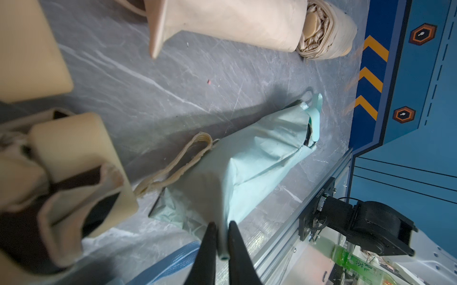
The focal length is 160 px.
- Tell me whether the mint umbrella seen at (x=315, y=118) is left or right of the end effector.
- right
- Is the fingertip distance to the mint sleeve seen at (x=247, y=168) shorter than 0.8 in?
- No
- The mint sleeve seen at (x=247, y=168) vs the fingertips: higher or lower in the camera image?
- Higher.
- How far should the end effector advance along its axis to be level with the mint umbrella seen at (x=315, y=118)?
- Approximately 13.1 cm.
